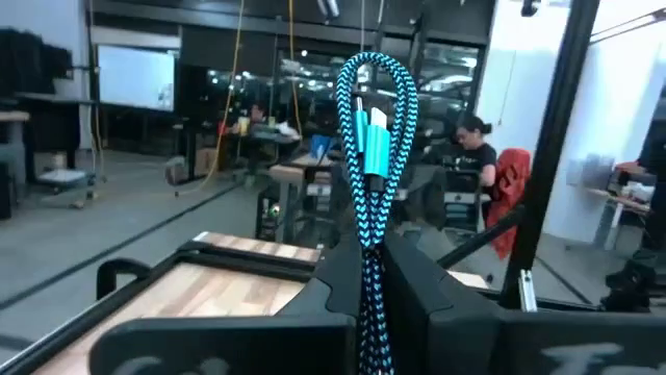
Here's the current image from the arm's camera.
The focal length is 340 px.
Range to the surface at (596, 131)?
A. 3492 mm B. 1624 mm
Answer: A. 3492 mm
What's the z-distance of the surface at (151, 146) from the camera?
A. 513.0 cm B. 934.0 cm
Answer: A. 513.0 cm
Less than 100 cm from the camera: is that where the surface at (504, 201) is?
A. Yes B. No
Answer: B. No
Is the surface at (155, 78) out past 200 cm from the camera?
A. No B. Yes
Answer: B. Yes
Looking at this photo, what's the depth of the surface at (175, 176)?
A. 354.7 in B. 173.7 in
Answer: B. 173.7 in
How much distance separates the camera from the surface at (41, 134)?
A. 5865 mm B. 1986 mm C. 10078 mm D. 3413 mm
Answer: D. 3413 mm
